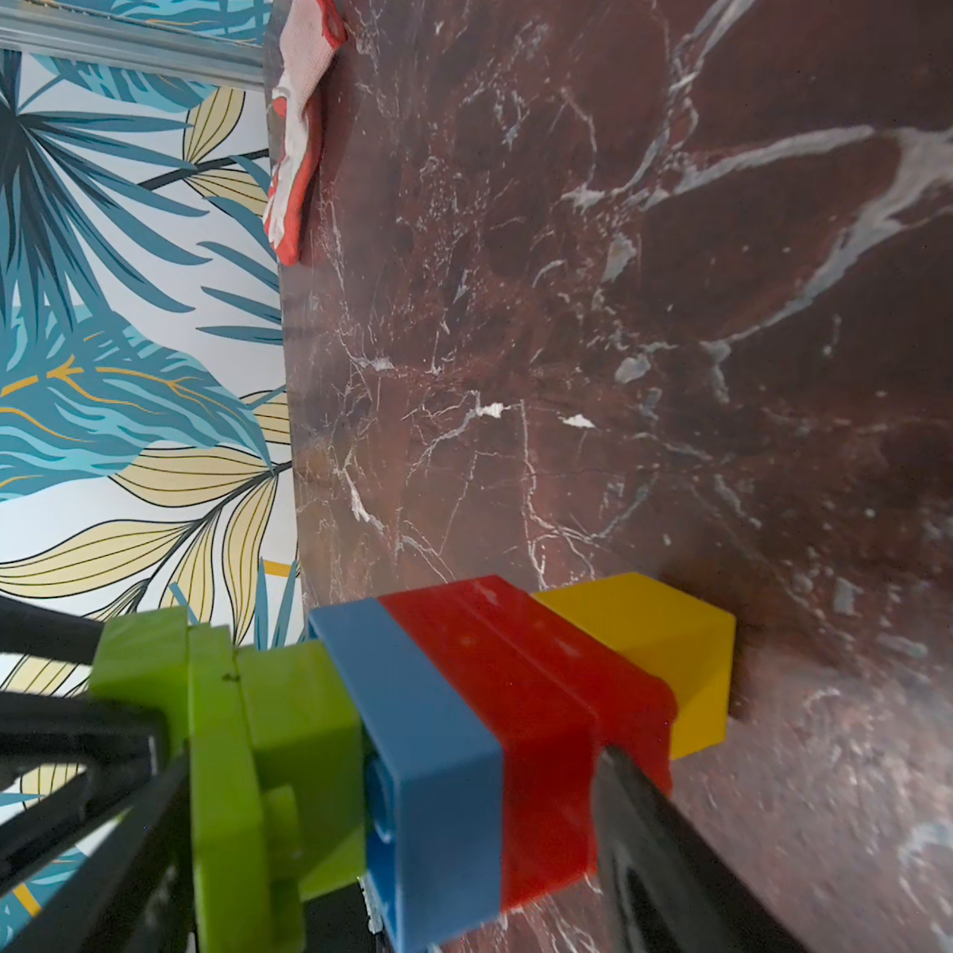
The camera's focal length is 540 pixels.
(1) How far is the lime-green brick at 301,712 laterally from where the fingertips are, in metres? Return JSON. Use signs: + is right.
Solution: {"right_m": -0.018}
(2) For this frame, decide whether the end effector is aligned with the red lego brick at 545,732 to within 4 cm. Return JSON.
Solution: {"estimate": true}
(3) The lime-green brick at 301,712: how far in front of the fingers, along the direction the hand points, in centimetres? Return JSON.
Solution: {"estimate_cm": 0.6}
